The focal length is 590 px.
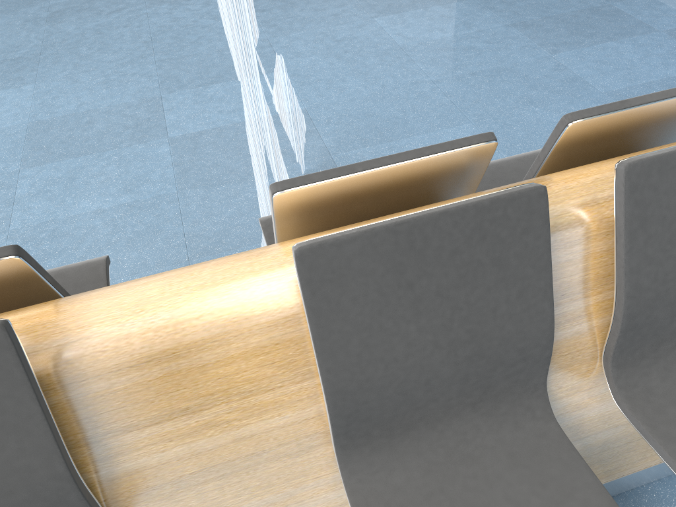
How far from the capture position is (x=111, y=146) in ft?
9.88

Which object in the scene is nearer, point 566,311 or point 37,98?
point 566,311

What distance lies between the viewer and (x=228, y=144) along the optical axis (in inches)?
116

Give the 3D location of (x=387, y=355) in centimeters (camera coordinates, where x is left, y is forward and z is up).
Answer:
(-9, 112, -20)

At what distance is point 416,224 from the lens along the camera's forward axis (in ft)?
3.44

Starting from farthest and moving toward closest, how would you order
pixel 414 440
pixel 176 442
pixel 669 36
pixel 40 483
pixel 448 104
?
pixel 669 36
pixel 448 104
pixel 414 440
pixel 176 442
pixel 40 483

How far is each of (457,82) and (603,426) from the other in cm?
226

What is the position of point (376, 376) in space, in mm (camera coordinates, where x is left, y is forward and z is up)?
(-75, 1132, -238)

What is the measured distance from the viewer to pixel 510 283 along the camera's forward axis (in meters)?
1.14

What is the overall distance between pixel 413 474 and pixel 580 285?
21.3 inches

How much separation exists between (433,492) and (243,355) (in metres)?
0.48

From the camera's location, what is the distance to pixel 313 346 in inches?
43.0

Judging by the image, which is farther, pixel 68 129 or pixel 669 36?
pixel 669 36

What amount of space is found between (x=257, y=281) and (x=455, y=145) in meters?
0.49

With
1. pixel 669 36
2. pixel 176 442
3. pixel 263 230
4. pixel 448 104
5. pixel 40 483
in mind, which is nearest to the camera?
pixel 40 483

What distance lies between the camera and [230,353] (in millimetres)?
1115

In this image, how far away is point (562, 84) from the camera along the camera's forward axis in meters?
3.14

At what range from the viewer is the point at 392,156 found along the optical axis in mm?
1193

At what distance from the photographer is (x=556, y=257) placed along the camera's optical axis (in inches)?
48.3

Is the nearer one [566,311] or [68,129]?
[566,311]

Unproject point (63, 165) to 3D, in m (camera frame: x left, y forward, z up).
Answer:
(1.37, 2.92, 0.44)

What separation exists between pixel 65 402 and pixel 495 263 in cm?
84

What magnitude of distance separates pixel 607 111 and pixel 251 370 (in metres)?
0.93
